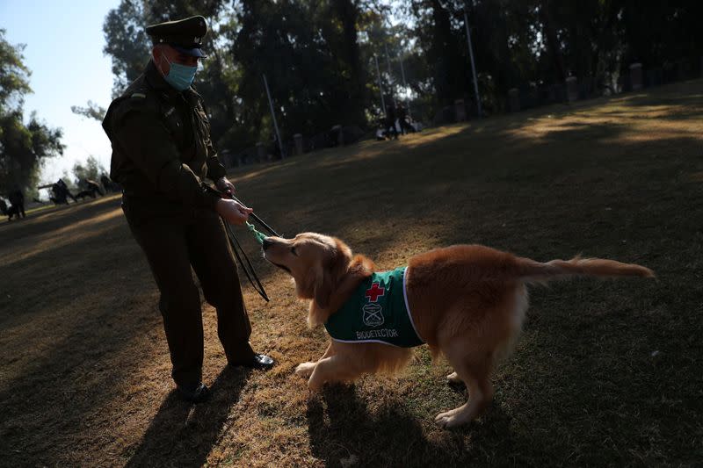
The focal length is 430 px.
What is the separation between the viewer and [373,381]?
3330mm

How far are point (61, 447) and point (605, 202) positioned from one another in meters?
6.71

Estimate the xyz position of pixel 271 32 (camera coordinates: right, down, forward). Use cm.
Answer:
(-649, -1641, 3478)

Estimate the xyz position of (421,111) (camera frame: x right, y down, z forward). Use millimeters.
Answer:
(8827, -15433, 53875)

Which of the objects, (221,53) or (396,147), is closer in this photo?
(396,147)

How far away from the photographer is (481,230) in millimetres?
5914

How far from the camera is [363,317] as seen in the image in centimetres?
293

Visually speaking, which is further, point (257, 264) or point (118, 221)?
point (118, 221)

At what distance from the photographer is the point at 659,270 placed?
3871 mm

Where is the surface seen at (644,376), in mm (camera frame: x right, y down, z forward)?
(1897, 921, 2760)

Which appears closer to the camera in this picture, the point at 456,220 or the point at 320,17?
the point at 456,220

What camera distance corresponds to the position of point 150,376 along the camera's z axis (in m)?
3.89

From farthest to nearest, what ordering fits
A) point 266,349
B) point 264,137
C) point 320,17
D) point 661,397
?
point 264,137 → point 320,17 → point 266,349 → point 661,397

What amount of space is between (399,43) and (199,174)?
57.0 m

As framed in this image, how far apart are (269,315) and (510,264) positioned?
111 inches

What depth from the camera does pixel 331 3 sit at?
113 ft

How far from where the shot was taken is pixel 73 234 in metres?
13.0

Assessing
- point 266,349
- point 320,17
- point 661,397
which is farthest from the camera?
point 320,17

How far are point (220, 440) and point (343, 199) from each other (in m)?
7.35

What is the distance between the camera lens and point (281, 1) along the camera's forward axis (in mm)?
35188

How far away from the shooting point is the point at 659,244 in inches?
171

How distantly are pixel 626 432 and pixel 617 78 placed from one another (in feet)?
112

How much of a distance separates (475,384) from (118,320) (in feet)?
14.8
